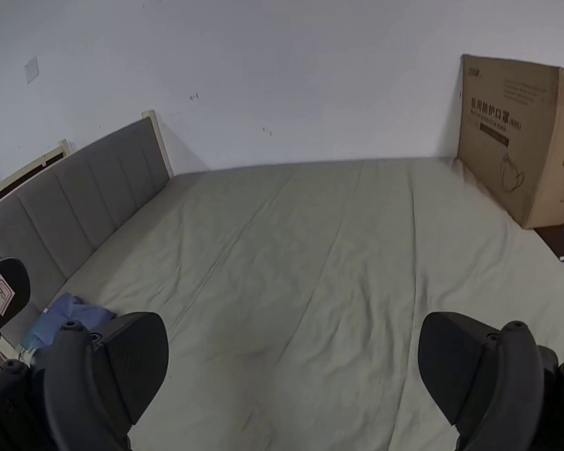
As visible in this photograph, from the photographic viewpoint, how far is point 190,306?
56.4 cm

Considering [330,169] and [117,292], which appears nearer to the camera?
[117,292]

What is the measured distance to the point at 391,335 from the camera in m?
0.43

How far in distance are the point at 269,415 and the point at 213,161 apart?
1.17 meters

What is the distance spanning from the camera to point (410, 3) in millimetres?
676

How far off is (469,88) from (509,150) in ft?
1.26

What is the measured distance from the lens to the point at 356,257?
2.018ft

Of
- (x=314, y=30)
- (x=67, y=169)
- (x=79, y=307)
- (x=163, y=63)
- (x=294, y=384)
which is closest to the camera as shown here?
(x=294, y=384)

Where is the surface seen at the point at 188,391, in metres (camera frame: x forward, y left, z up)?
(0.392, 0.171, -0.307)

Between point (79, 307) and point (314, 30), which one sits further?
point (314, 30)

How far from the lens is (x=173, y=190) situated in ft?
3.74

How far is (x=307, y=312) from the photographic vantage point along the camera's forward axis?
51.1 centimetres

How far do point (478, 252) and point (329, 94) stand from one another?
84.0 centimetres

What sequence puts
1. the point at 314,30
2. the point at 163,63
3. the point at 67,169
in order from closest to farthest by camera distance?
1. the point at 67,169
2. the point at 314,30
3. the point at 163,63

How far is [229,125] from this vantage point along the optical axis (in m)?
1.14

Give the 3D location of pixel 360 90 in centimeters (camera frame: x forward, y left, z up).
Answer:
(95.1, -33.4, 56.6)

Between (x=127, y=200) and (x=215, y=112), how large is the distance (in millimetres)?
573

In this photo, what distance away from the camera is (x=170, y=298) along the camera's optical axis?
589mm

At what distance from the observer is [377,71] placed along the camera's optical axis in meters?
0.89

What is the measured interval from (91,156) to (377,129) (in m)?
1.20

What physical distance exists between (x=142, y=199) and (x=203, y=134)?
1.434 feet

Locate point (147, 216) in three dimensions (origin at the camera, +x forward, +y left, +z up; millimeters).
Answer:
(964, 550, 27)

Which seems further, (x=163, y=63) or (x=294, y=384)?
(x=163, y=63)
